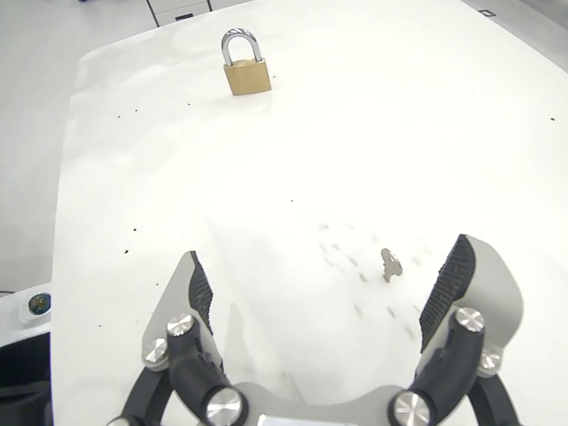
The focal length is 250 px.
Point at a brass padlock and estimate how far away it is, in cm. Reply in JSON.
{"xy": [248, 76], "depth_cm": 27.1}
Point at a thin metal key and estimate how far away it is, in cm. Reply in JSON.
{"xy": [391, 266], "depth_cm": 18.2}
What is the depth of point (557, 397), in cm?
13.8
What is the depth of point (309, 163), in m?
0.23
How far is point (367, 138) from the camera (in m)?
0.24
